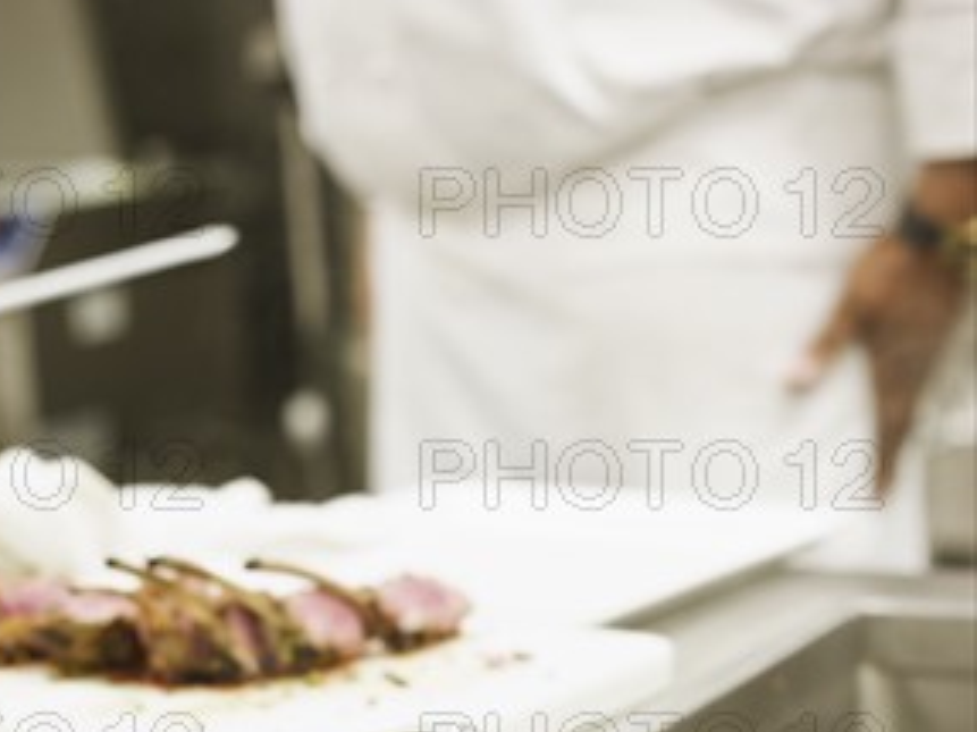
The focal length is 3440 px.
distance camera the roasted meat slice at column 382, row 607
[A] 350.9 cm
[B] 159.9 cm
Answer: B
